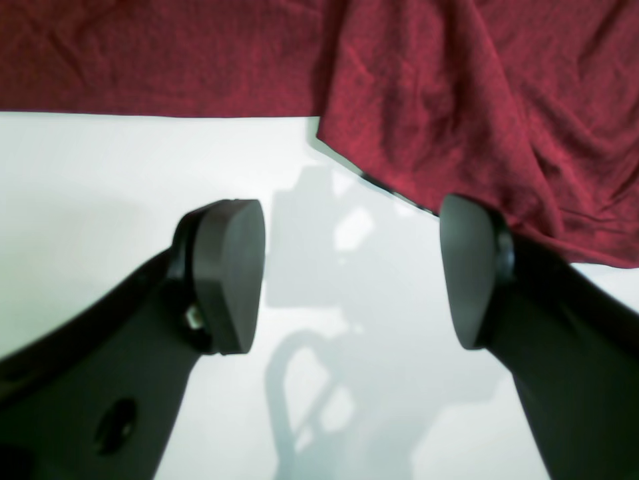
sensor-to-surface at x=265, y=19 distance (cm)	18.7
viewer distance to the surface at x=434, y=334 (cm)	19.9
the surface at x=39, y=260–the surface at x=192, y=135 distance (cm)	9.2
the surface at x=325, y=391 depth estimate (cm)	19.8
